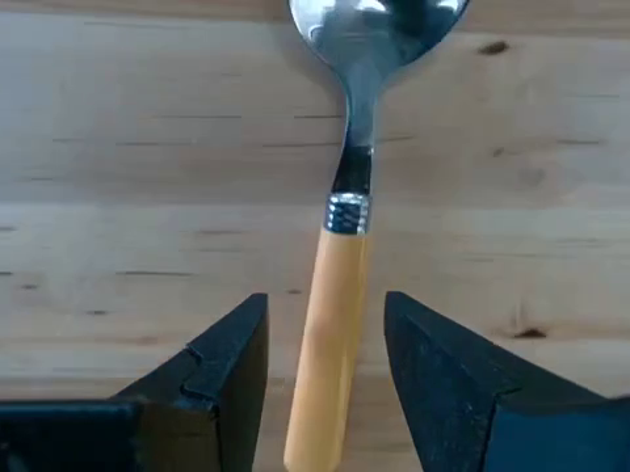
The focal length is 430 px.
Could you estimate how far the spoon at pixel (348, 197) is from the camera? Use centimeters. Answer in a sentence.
The spoon at pixel (348, 197) sits 11.0 centimeters from the camera.
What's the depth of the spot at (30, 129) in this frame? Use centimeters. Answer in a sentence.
Measured from the camera, the spot at (30, 129) is 10.0 centimeters away.
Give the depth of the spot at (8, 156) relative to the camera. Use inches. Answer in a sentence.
Relative to the camera, the spot at (8, 156) sits at a depth of 4.0 inches.
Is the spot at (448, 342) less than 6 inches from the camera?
Yes
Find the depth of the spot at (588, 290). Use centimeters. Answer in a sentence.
The estimated depth of the spot at (588, 290) from the camera is 13.9 centimeters.
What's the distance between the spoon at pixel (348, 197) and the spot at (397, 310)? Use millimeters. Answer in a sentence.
The distance from the spoon at pixel (348, 197) to the spot at (397, 310) is 31 millimeters.
